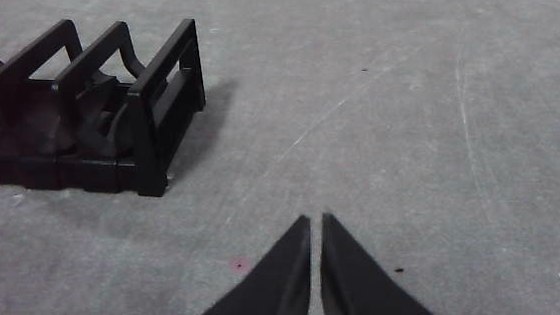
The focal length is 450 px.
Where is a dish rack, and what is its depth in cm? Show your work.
Location: (98, 109)
Opposite edges: (96, 38), (96, 191)
Apparent size = 191 − 38 = 153 px
Actual size ≈ 10.5 cm
Distance = focal length × actual size ÷ apparent size = 450 × 10.5 ÷ 153 = 30.9 cm
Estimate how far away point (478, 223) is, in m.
0.28
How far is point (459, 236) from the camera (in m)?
0.27
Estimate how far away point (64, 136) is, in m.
0.30
